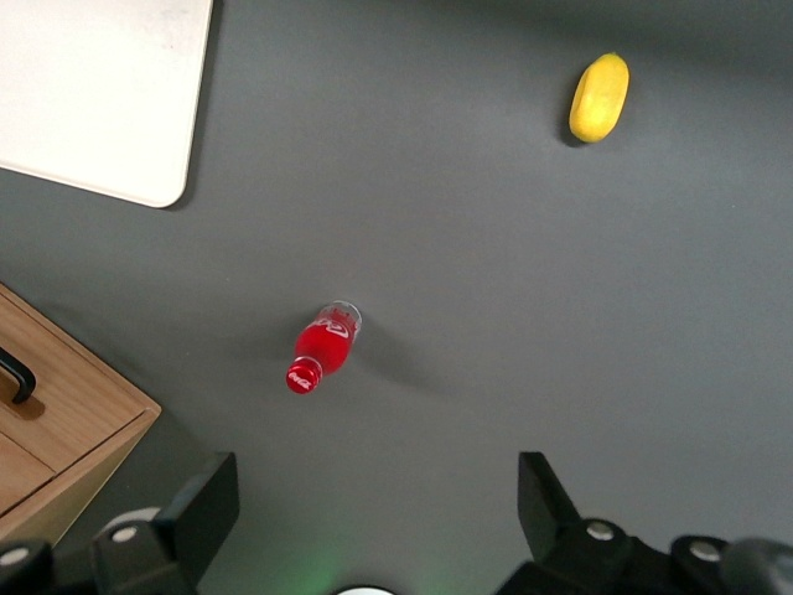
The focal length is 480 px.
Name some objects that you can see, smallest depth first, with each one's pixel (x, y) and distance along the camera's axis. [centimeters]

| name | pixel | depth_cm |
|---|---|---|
| red plastic bottle | [324, 346] | 45.4 |
| wooden drawer cabinet | [58, 446] | 48.0 |
| yellow mango | [601, 91] | 48.5 |
| white rectangular board | [97, 96] | 53.9 |

